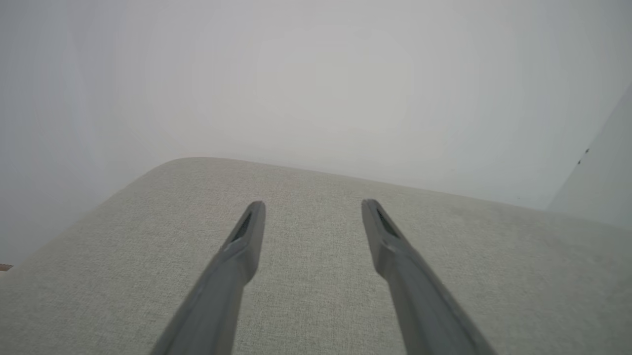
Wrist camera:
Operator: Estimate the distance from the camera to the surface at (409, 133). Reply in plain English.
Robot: The surface at (409, 133) sits about 62.3 cm away.
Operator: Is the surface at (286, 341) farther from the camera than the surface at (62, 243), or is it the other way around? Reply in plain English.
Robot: Probably the surface at (62, 243).
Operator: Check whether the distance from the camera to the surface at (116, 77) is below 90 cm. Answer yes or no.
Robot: Yes.
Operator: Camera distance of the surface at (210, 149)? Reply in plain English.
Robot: The depth is 65.8 cm.
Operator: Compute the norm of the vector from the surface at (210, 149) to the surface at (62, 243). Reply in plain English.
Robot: About 41.6 cm, straight-line.
